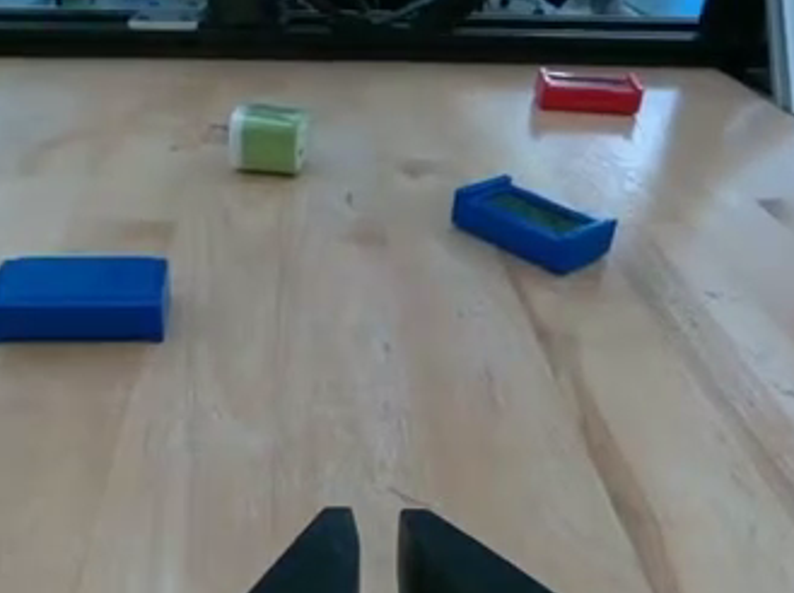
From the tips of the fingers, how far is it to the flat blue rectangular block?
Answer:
0.186m
